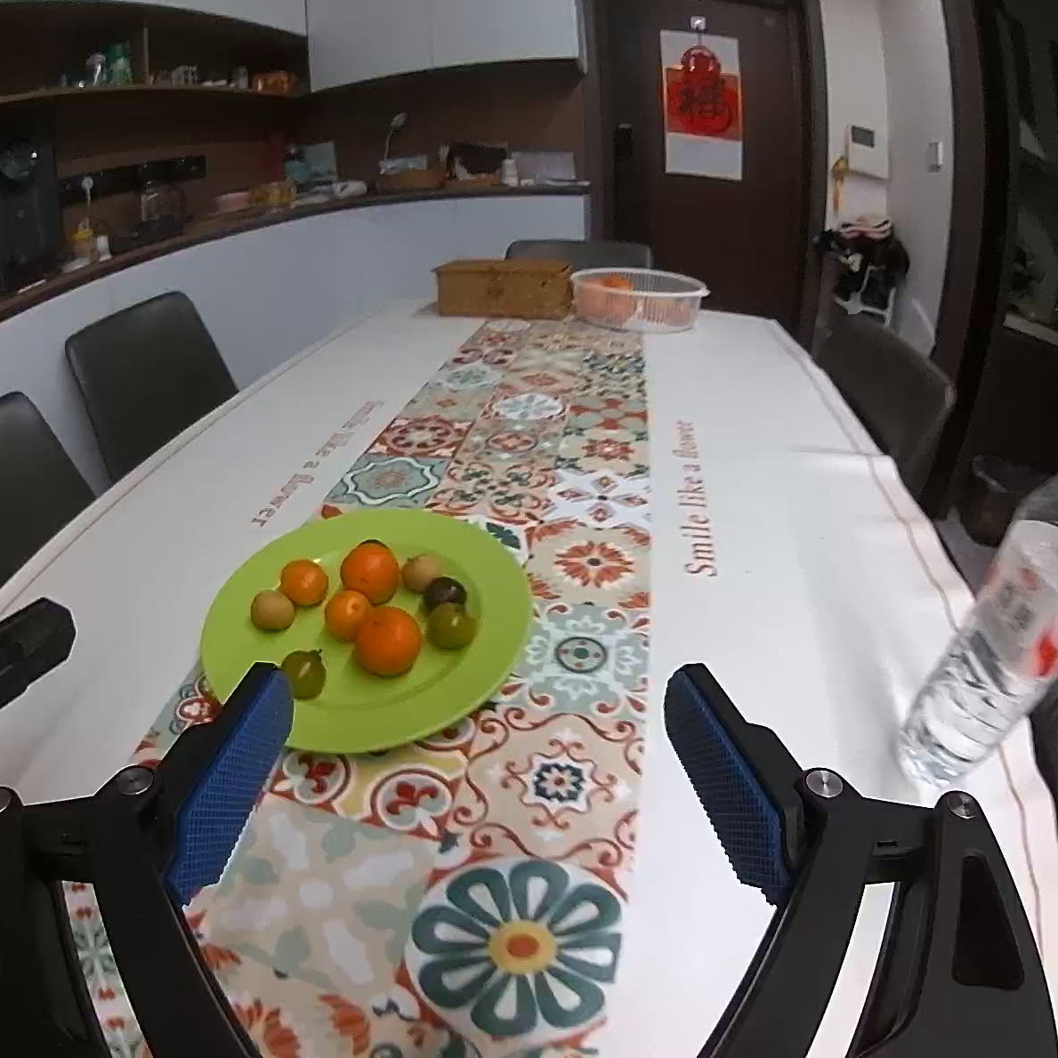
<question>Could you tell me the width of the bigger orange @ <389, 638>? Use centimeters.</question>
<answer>~3.7 cm.</answer>
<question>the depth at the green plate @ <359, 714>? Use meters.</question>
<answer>~0.285 m.</answer>
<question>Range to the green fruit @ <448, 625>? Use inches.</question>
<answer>~12.8 in.</answer>
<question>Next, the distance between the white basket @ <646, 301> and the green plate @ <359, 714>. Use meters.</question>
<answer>~0.857 m.</answer>
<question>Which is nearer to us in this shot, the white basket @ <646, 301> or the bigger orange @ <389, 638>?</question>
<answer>The bigger orange.</answer>
